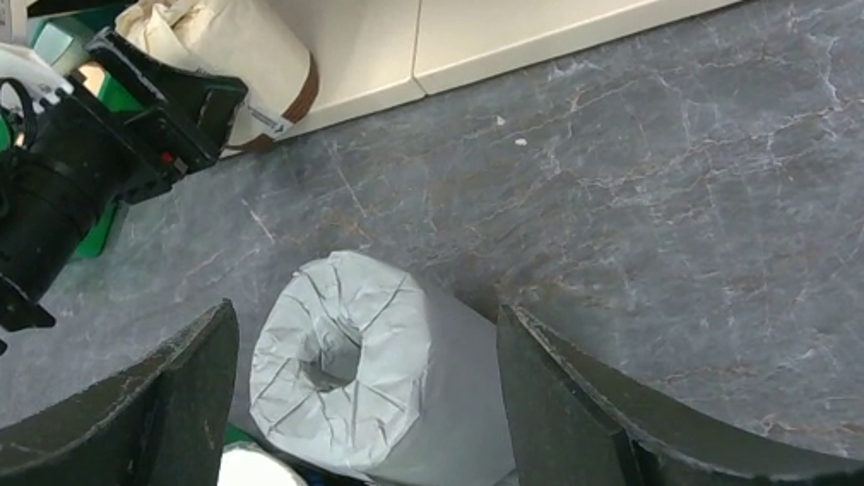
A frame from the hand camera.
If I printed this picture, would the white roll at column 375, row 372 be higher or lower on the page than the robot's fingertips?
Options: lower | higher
lower

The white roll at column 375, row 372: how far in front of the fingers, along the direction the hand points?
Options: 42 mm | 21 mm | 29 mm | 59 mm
59 mm

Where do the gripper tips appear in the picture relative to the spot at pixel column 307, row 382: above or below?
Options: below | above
above

